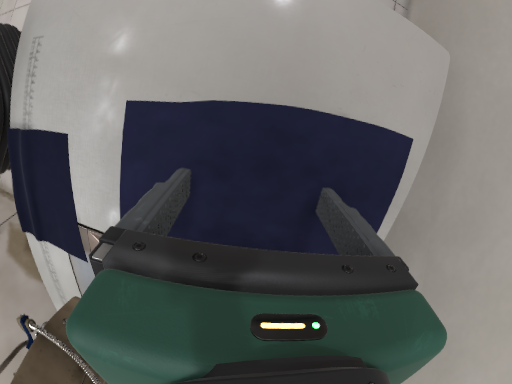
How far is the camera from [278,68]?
0.574 feet

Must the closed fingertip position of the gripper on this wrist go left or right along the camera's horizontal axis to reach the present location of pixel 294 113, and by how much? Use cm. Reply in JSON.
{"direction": "right", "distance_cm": 3.4}

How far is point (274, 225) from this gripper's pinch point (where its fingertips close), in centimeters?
6.4

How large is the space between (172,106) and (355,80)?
0.565 feet

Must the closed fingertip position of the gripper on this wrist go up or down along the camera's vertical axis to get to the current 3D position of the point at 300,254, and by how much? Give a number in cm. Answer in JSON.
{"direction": "down", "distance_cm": 2.3}

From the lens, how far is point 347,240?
0.129 meters

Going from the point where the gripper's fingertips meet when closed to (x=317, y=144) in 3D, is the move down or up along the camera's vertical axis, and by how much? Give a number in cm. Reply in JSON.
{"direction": "up", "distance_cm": 4.4}

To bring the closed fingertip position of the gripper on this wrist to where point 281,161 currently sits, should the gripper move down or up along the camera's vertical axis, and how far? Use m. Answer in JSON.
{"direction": "up", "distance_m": 0.028}

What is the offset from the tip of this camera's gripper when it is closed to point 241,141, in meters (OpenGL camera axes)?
(-0.013, 0.046, -0.014)

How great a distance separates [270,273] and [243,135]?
0.153 metres

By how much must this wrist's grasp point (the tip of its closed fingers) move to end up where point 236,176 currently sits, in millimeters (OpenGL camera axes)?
(-19, 14, -27)

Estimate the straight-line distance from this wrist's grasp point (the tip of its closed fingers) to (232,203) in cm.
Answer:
4.6

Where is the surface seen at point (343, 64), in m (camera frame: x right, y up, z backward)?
(0.081, 0.118, -0.173)

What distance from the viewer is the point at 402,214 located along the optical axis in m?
0.674

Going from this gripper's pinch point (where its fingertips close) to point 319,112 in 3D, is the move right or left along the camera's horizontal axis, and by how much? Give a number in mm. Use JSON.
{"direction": "right", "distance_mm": 58}

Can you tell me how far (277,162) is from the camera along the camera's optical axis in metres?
0.208

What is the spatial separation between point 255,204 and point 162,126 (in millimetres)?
119

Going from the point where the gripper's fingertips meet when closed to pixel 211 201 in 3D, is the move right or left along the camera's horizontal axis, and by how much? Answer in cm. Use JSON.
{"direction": "left", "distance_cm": 4.5}

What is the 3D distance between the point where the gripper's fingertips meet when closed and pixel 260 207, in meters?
0.043

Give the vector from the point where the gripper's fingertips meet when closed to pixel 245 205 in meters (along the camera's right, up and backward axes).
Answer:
(-0.011, -0.014, -0.039)
